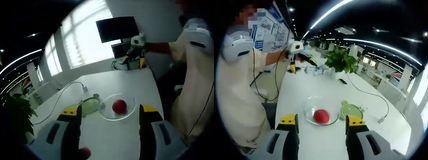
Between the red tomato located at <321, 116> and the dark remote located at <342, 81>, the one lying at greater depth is the dark remote.
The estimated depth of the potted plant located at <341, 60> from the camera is 24.8 inches.
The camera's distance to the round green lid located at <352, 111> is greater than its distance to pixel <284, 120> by 13.0 inches.
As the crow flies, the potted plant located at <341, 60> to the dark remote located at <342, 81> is 9.6 inches.
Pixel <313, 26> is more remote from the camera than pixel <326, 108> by 129.7 inches.
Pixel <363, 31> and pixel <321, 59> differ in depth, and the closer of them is pixel <321, 59>.
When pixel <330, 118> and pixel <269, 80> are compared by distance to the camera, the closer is pixel <330, 118>.
